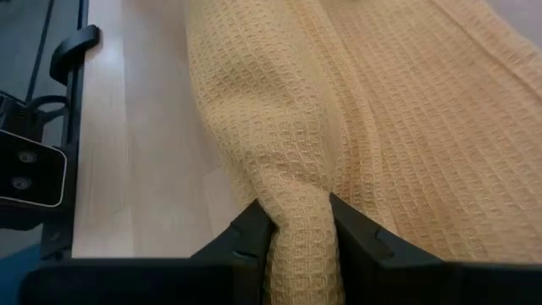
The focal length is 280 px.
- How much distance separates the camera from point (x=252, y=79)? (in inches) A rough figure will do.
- around 4 in
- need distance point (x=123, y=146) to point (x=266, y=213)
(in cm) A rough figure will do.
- around 14 cm
